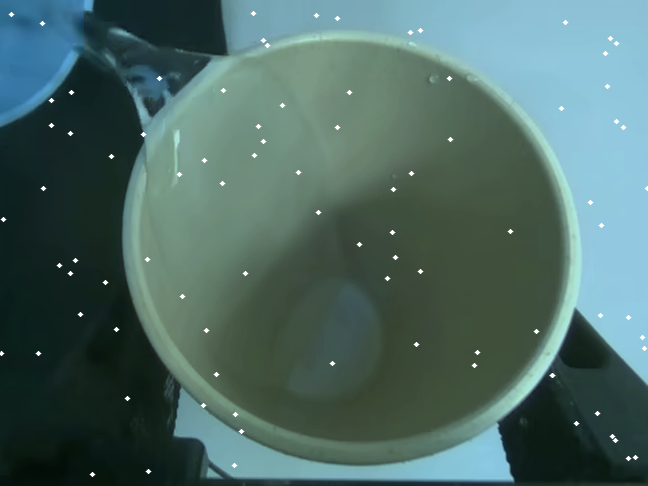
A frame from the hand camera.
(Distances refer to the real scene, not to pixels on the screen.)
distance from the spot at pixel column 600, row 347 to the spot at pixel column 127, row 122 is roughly 26.6 centimetres
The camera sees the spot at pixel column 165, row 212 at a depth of 8.5 centimetres.
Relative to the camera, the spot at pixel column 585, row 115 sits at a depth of 36.3 centimetres.
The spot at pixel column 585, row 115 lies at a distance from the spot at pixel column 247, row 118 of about 35.9 centimetres.
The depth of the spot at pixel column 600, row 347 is 8.2 centimetres.
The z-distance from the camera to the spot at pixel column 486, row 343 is 8.9 centimetres.
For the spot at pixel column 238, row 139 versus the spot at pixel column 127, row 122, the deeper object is the spot at pixel column 127, row 122.
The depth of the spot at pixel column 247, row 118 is 9.5 centimetres.
